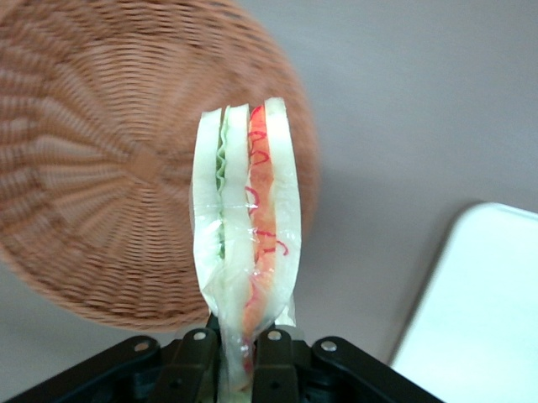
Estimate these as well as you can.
the wrapped triangular white-bread sandwich at <246, 253> grasp width ... 0.043 m
the wrapped triangular white-bread sandwich at <246, 253> real-world length ... 0.115 m
distance from camera to the wrapped triangular white-bread sandwich at <246, 253> ... 0.129 m
